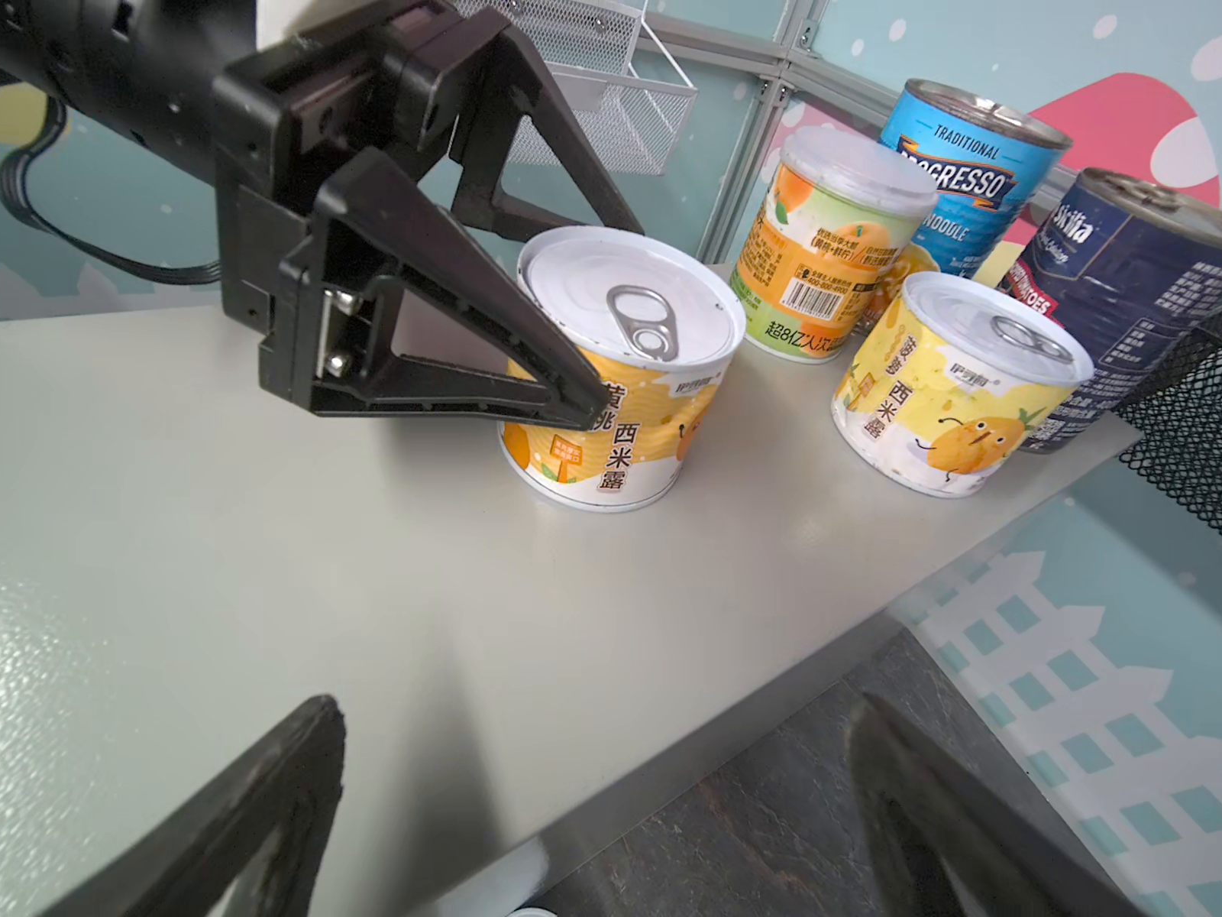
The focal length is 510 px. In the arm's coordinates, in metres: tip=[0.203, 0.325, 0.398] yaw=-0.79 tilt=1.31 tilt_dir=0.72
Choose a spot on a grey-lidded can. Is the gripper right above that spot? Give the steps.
Grey-lidded can: at (1133, 262)
Going straight down, the gripper lands at: (548, 798)
Offset right in the picture ≈ 0.215 m
Offset up in the picture ≈ 0.162 m
Picture right, in the arm's axes = (cos(yaw), sin(yaw)) = (cos(-0.79), sin(-0.79)) = (0.704, -0.710)
Picture up, in the arm's axes = (-sin(yaw), cos(yaw)) = (0.710, 0.704)
Move = offset right × picture right + offset up × picture up = 0.215 × (0.704, -0.710) + 0.162 × (0.710, 0.704) = (0.266, -0.039) m
Target = tip + move = (0.203, 0.325) + (0.266, -0.039) = (0.469, 0.286) m
Length of the move = √(0.266² + (-0.039)²) = 0.269 m
Lined up (within 0.02 m)? 0.269 ≥ 0.02, so no
